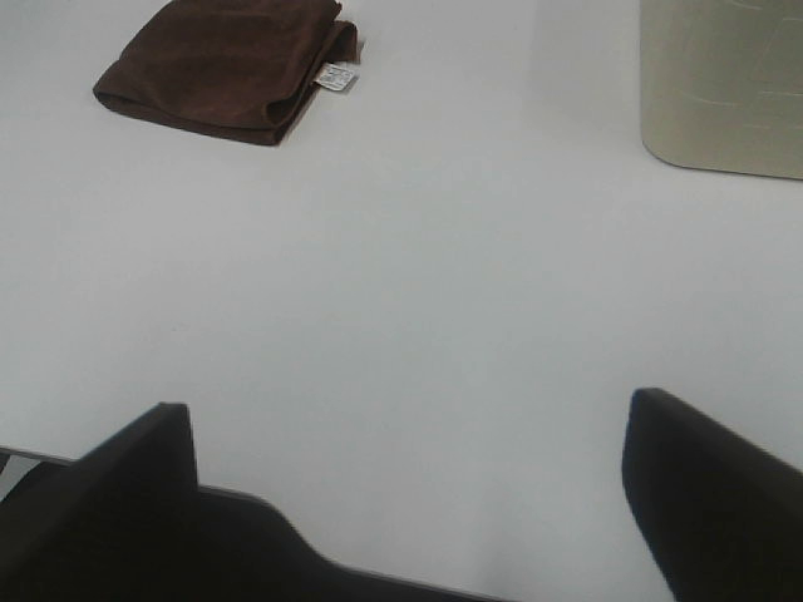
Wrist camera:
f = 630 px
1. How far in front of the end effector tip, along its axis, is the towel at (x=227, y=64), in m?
0.421 metres.
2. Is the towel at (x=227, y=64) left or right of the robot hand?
Left.
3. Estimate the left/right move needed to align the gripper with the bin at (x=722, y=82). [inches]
Right: 7.2 inches.
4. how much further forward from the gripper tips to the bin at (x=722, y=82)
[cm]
26.3 centimetres.
